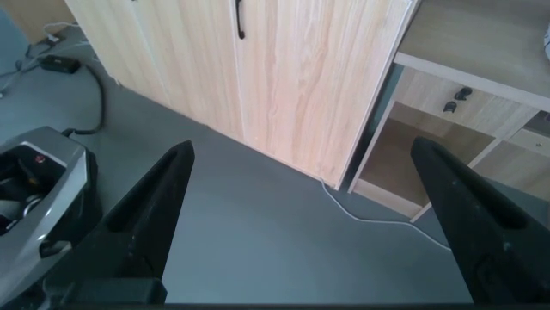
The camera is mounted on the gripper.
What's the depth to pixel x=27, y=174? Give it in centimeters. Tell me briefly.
About 98.4 cm from the camera.
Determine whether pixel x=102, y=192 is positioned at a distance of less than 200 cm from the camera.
yes
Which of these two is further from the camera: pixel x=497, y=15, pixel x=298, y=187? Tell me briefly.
My answer is pixel x=298, y=187.
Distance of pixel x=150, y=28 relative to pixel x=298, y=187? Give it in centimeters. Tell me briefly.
About 81.7 cm apart.
